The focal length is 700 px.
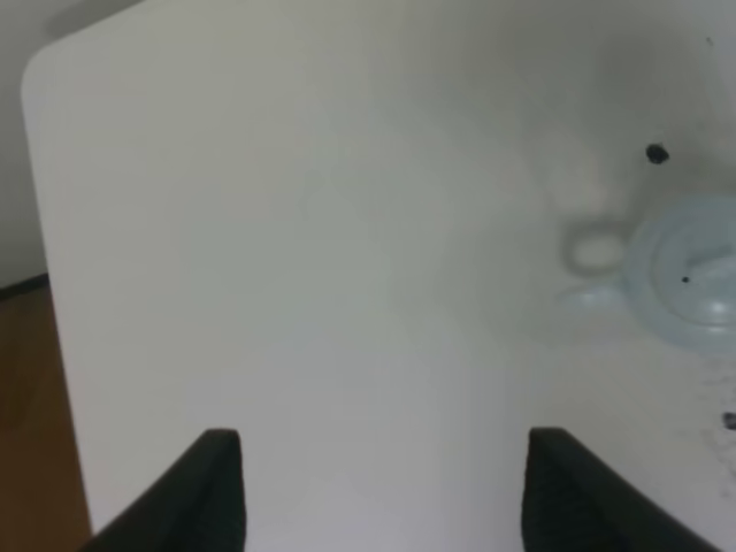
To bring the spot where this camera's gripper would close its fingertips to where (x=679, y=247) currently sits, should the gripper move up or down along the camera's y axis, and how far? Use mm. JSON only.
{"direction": "up", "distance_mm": 47}

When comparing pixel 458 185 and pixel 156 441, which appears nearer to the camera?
pixel 458 185

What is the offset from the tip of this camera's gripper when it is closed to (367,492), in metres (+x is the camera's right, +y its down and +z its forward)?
(-0.007, 0.097, 0.297)

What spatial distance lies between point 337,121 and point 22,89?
10.24 inches

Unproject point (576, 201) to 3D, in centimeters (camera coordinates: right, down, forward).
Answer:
(11.1, -4.3, 38.3)

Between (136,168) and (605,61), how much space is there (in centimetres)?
31.1

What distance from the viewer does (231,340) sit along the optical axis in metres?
0.456

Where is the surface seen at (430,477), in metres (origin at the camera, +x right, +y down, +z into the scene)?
(0.033, 0.115, 0.407)

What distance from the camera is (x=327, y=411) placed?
0.431 m

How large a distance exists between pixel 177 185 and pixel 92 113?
0.295ft

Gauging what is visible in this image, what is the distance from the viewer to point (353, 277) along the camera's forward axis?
42.7 cm

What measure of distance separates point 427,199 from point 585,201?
0.294 feet

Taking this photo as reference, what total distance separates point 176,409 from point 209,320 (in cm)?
6.5

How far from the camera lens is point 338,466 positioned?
1.401ft

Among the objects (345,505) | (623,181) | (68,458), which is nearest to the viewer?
(623,181)

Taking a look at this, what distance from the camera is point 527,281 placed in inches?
15.39

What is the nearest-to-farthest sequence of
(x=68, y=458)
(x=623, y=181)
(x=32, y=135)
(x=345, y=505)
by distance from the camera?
(x=623, y=181) → (x=345, y=505) → (x=32, y=135) → (x=68, y=458)

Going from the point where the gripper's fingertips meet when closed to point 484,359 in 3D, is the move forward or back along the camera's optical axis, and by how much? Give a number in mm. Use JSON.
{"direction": "forward", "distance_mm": 274}

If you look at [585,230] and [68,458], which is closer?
[585,230]

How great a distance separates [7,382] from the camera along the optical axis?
4.971 feet

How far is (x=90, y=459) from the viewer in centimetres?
49.4

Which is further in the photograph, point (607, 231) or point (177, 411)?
point (177, 411)

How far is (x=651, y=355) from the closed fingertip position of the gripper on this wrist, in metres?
0.283

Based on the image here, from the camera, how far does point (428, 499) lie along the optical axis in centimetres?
40.7

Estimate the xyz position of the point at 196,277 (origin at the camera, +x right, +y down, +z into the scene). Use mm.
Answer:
(-119, -2, 467)

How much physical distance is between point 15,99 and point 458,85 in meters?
0.480

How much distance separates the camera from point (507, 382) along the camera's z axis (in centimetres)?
39.3
